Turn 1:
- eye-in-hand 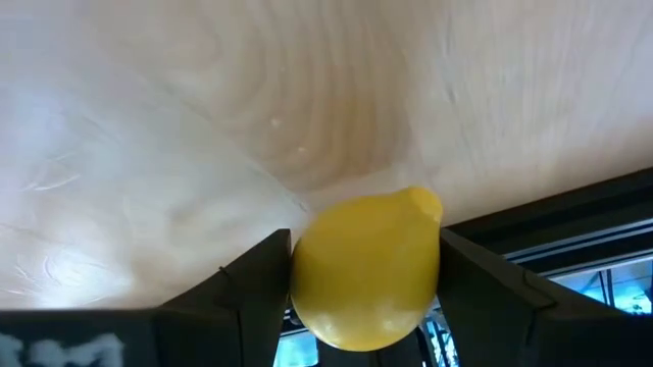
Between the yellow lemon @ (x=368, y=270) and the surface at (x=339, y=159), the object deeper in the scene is the surface at (x=339, y=159).
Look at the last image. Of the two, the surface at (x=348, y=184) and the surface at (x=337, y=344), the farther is the surface at (x=348, y=184).
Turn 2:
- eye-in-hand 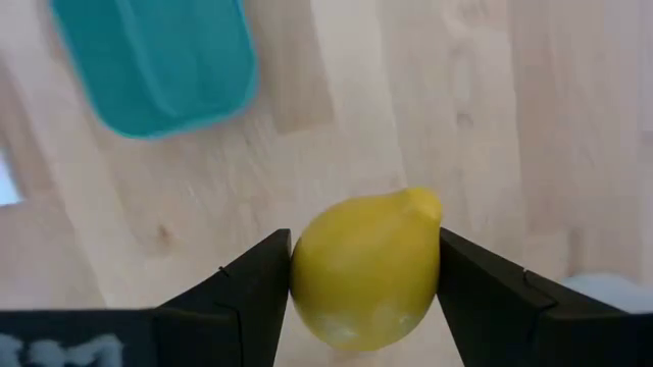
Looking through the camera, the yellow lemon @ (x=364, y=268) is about 0.090m away.
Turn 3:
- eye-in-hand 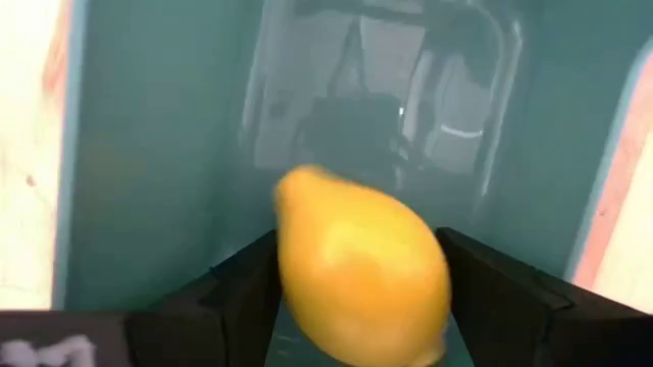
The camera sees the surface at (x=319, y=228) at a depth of 0.087m.
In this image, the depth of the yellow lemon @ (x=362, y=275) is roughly 0.085m.
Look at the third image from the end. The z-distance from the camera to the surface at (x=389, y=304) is 0.091m.
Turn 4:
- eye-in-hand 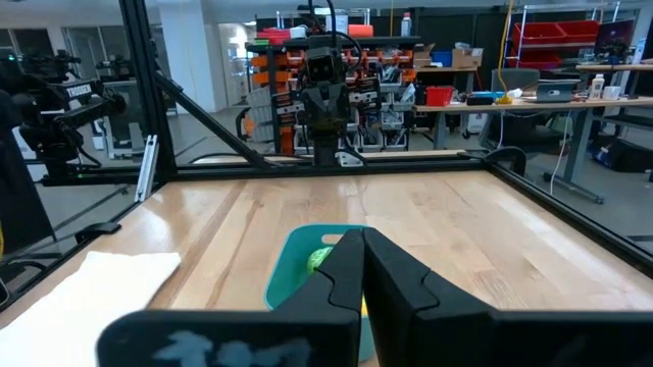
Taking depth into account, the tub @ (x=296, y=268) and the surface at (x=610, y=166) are 4.197m apart.
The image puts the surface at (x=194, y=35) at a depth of 4.787m.
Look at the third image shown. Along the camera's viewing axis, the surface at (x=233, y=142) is 0.113m out.
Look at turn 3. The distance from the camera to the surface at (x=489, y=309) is 0.075m.
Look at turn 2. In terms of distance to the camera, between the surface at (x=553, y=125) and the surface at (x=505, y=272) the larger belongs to the surface at (x=553, y=125).
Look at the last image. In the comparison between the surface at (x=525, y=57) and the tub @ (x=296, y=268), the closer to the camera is the tub @ (x=296, y=268).
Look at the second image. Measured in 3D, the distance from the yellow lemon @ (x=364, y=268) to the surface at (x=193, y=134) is 0.221m.
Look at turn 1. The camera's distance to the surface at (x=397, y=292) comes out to 0.090m.
